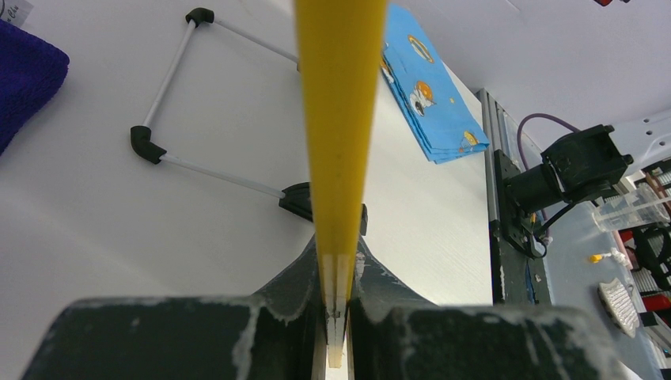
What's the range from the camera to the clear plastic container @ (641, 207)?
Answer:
78 cm
